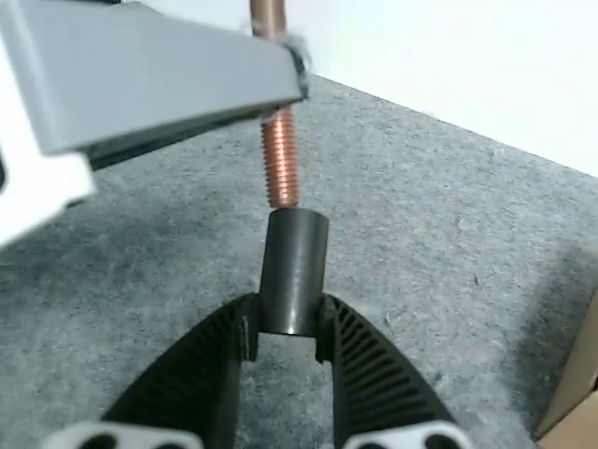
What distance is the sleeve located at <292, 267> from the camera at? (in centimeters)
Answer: 12.3 cm
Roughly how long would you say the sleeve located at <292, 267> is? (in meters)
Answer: 0.037 m
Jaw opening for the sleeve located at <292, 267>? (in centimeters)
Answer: 1.9 cm
